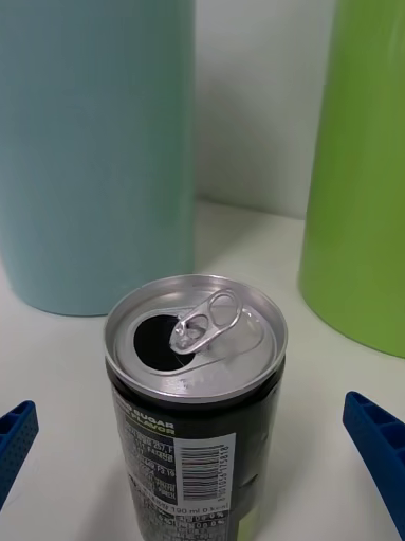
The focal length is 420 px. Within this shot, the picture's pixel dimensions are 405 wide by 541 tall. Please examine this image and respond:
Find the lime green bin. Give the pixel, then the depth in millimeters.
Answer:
(388, 140), 199 millimeters

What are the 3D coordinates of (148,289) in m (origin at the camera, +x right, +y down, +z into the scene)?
(-0.017, 0.006, 0.129)

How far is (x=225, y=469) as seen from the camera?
113 millimetres

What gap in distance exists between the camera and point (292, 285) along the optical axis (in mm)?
312

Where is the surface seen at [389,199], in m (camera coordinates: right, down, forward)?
(0.092, -0.035, 0.210)

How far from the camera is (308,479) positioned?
0.184 metres

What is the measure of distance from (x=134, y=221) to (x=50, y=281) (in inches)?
2.72

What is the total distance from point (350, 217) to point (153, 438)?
0.565 feet

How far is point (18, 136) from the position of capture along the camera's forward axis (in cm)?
21.5

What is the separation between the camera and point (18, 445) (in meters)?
0.123

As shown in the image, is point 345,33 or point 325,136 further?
point 325,136

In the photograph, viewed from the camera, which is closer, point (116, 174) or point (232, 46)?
point (116, 174)

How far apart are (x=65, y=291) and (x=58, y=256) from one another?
2.7 cm

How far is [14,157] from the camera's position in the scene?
22.2cm

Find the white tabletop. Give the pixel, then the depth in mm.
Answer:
(55, 362), 245 mm

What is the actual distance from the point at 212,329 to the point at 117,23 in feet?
0.530

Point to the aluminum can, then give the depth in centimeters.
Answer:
(196, 426), 10.0 centimeters

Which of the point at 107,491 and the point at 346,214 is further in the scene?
the point at 346,214

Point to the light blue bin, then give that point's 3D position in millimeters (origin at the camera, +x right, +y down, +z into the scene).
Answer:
(75, 118), at (-64, -77, 212)

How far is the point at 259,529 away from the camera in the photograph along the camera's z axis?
0.165 metres

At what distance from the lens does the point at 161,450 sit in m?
0.108
